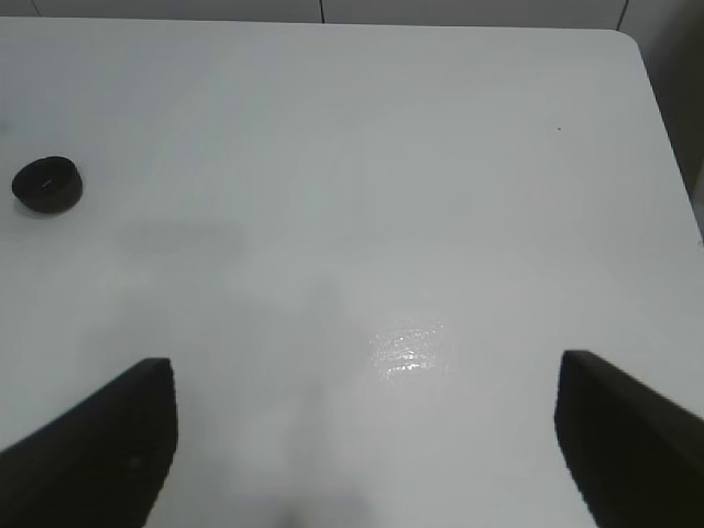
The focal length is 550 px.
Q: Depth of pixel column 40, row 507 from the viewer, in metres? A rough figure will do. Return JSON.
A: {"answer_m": 0.07}
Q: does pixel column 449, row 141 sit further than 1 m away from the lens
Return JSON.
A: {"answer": false}
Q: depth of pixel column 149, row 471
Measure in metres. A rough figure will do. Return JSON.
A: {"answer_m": 0.11}
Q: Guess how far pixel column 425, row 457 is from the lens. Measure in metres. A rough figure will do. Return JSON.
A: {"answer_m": 0.35}
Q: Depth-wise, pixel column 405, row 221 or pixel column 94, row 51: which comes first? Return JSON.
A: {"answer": "pixel column 405, row 221"}
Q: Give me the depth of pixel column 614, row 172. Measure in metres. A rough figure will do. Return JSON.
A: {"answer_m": 0.50}
